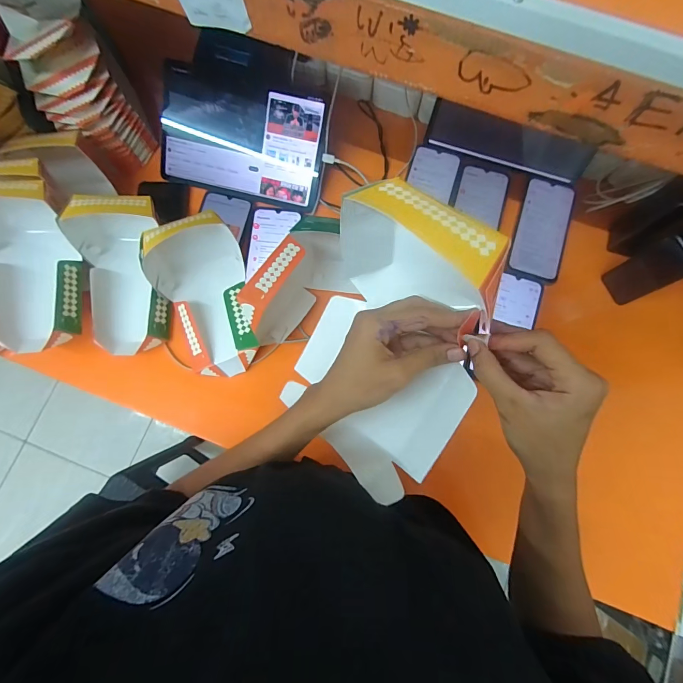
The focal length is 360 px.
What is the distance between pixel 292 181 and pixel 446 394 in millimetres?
412

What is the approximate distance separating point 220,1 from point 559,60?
0.803ft

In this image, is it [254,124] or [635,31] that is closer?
[635,31]

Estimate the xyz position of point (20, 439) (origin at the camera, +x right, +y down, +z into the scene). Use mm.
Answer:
(-1128, 345, 1257)

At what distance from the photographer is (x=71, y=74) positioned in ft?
1.527

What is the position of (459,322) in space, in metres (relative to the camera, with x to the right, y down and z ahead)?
(0.092, -0.015, 0.278)

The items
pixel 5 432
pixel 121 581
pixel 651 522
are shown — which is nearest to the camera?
pixel 121 581

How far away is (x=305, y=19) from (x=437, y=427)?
324 millimetres

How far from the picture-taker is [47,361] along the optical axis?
47.8 centimetres

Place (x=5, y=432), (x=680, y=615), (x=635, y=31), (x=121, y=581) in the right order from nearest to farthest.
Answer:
(x=121, y=581)
(x=635, y=31)
(x=680, y=615)
(x=5, y=432)

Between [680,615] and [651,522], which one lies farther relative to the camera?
[651,522]

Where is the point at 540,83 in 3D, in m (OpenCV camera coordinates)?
(0.134, -0.174, 0.241)

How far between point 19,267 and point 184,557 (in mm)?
537

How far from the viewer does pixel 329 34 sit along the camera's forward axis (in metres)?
0.262

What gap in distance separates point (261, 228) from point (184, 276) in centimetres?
13.6

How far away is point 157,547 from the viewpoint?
192 millimetres

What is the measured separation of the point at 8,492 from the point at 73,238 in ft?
4.414

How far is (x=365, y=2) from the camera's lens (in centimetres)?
23.4

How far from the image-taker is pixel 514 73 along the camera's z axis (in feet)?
0.788

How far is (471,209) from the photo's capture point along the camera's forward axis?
1.841ft

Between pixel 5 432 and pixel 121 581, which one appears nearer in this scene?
pixel 121 581

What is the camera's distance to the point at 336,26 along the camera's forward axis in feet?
0.836

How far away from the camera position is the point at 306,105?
0.509 metres
